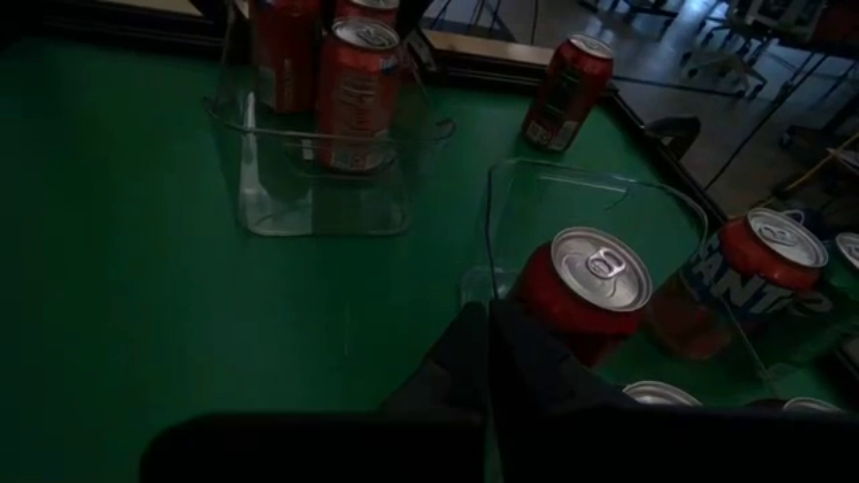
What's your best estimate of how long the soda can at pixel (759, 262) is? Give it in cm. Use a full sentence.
The overall length of the soda can at pixel (759, 262) works out to 13.0 centimetres.
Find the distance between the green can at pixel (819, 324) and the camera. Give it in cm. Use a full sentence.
Measured from the camera, the green can at pixel (819, 324) is 30.8 centimetres away.
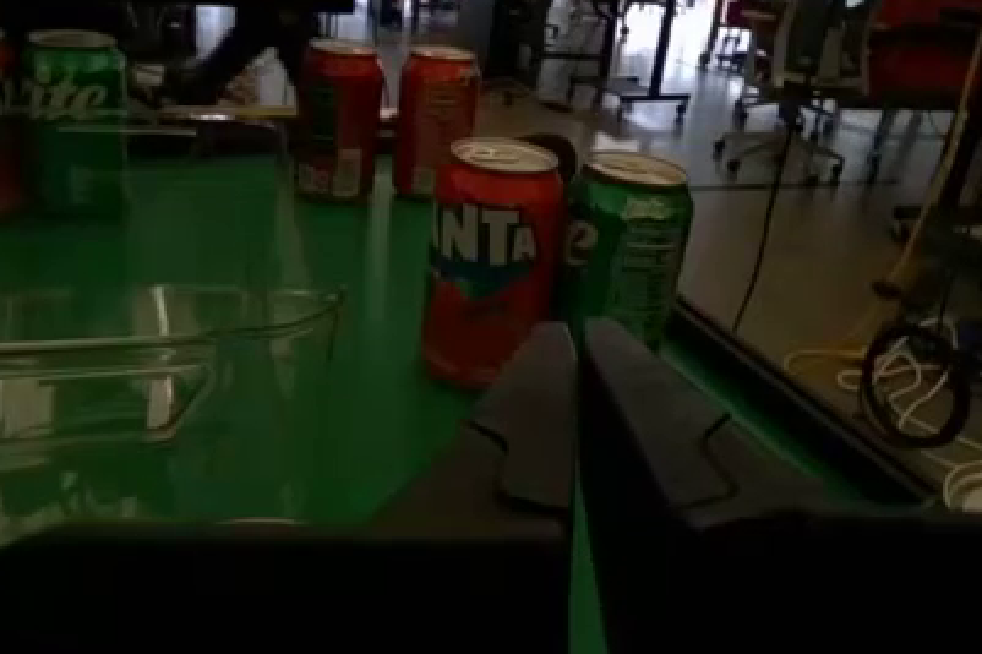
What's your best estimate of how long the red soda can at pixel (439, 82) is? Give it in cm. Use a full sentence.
The overall length of the red soda can at pixel (439, 82) works out to 12.5 centimetres.
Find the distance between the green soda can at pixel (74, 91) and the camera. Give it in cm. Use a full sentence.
Measured from the camera, the green soda can at pixel (74, 91) is 51.4 centimetres away.
